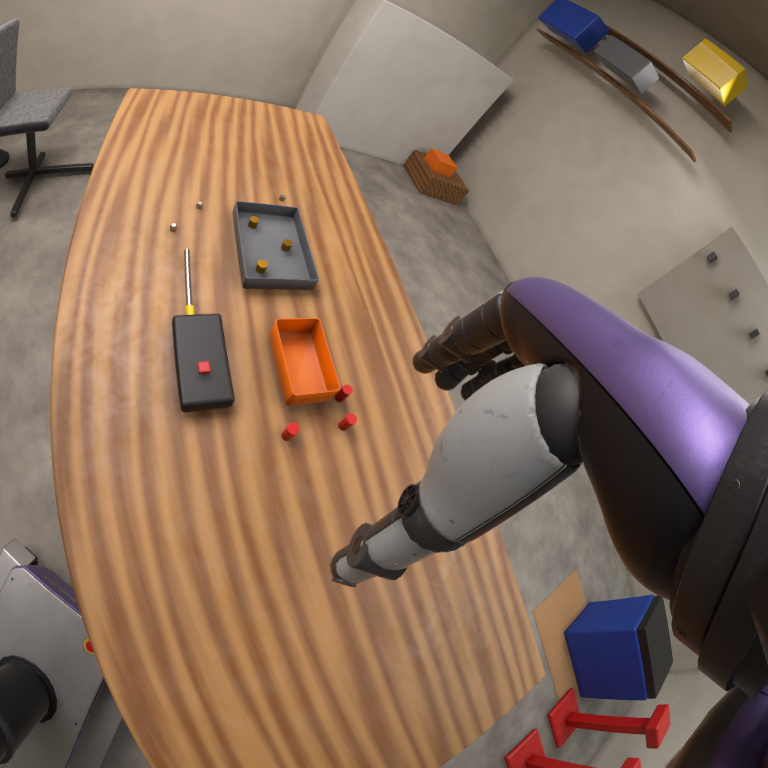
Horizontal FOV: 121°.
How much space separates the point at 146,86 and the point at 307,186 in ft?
9.13

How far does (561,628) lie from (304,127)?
2.85 m

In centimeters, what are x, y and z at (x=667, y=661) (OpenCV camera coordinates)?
(173.7, 170.0, 126.8)

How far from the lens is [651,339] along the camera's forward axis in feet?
0.32

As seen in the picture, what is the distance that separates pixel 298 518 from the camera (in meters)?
0.54

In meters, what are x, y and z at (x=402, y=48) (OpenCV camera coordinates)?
(0.138, -2.506, 1.898)

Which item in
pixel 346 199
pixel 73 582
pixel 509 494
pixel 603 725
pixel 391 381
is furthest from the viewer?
pixel 603 725

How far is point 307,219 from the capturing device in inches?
33.54

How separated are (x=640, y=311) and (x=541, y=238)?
3.496 ft

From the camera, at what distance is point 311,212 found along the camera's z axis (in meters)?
0.87

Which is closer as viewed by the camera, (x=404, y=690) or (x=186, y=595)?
(x=186, y=595)

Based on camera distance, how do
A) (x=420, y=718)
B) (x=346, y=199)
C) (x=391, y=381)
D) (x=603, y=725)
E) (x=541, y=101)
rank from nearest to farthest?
1. (x=420, y=718)
2. (x=391, y=381)
3. (x=346, y=199)
4. (x=603, y=725)
5. (x=541, y=101)

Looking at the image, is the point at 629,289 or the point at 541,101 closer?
the point at 629,289

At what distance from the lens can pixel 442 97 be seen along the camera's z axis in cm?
242.5

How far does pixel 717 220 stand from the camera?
153.5cm

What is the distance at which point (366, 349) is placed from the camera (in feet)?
2.50

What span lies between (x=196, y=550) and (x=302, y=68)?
3.59 metres

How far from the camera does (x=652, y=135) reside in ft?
5.71

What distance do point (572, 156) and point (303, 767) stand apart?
3626 millimetres

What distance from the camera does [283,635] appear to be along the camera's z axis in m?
0.44

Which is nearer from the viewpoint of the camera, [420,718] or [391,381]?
[420,718]

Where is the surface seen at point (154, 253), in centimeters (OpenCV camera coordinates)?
(-45.5, -25.9, 59.0)

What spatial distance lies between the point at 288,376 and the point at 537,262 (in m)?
2.87
